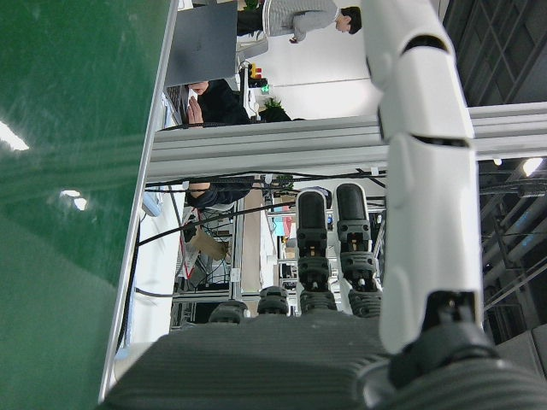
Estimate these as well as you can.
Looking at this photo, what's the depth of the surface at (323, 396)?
72 millimeters.

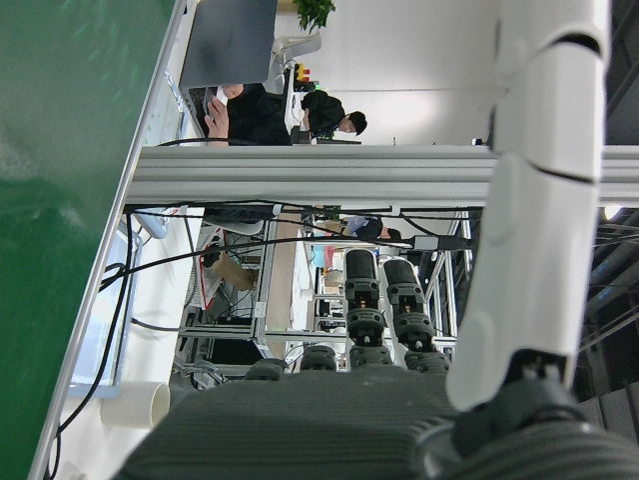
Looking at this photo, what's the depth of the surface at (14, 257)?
238 millimeters.

